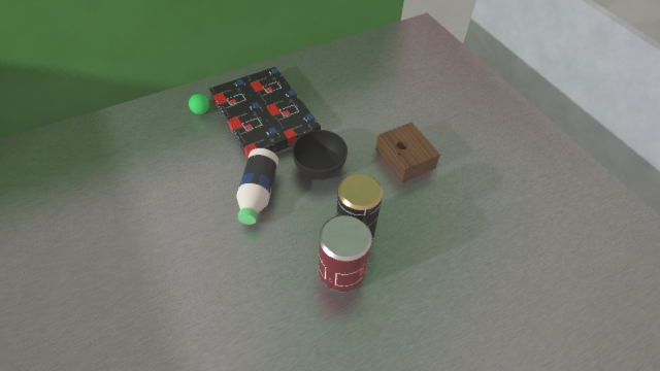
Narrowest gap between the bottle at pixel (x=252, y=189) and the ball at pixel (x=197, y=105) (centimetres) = 17
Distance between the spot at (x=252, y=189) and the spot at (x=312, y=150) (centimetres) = 17
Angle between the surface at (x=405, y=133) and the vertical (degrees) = 90
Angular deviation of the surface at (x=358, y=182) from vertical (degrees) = 90
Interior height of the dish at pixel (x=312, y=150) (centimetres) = 4
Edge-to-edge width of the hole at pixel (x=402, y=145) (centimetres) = 2
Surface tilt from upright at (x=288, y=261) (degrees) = 90
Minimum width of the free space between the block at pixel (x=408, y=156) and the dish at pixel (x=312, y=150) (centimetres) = 6
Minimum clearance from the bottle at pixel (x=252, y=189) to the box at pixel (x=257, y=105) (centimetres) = 1
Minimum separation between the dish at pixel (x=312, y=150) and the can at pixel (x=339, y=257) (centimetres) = 14
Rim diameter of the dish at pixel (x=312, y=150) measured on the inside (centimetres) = 10
